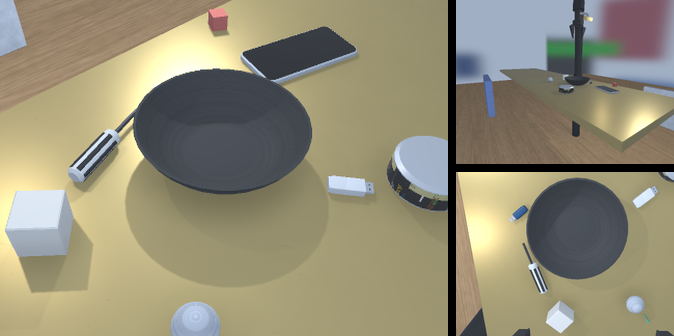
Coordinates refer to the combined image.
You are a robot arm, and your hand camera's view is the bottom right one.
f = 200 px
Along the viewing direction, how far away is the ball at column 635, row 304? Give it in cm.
Estimated at 43 cm.

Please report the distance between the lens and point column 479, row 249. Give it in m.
Depth: 0.44 m.

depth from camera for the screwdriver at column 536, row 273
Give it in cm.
Estimated at 43 cm.

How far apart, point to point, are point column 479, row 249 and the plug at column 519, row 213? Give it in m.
Just about 0.12 m.

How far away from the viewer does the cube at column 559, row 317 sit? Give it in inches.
The cube at column 559, row 317 sits about 17 in away.

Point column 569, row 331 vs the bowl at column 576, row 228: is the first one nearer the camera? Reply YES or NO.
NO

